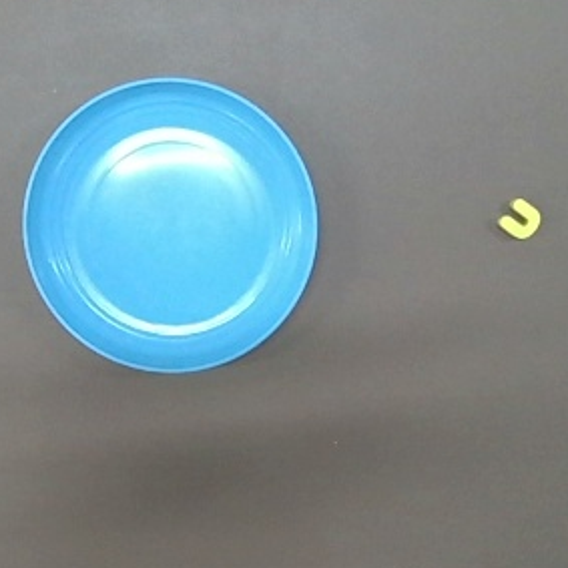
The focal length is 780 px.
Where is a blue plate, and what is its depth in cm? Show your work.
Position in the image: (171, 205)
Endpoints: (170, 79), (170, 372)
Size in pixels = 372 - 79 = 293 px
Real size ≈ 19.6 cm
Depth = focal length * real size / size in pixels = 780 * 19.6 / 293 = 52.2 cm
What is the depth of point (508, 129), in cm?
53.1
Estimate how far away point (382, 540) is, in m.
0.576
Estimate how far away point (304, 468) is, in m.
0.569
